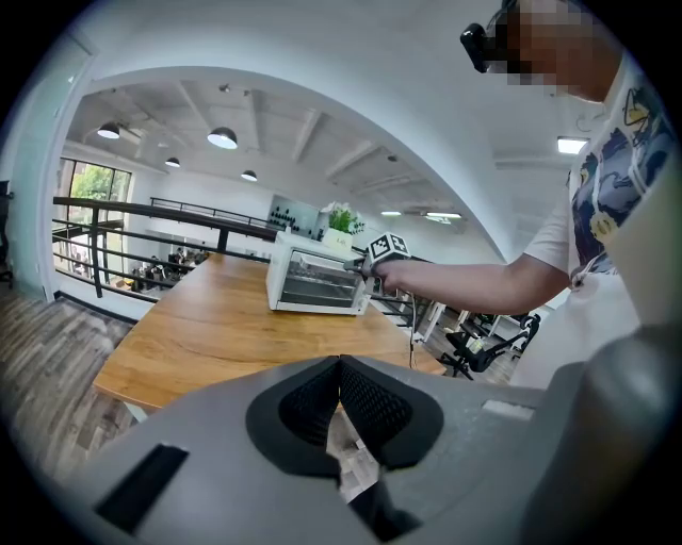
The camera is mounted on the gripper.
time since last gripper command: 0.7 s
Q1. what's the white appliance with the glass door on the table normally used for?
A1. toasting or baking food

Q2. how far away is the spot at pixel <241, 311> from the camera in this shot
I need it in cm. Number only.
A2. 53

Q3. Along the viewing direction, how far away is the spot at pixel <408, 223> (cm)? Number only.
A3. 620

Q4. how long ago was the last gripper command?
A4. 0.7 s ago

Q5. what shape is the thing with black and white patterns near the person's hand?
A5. it's shaped like a cube with cut-off corners.

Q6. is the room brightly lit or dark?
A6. brightly lit

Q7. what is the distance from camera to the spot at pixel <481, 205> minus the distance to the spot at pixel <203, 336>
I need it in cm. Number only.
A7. 188

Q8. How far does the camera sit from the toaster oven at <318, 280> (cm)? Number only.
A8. 61

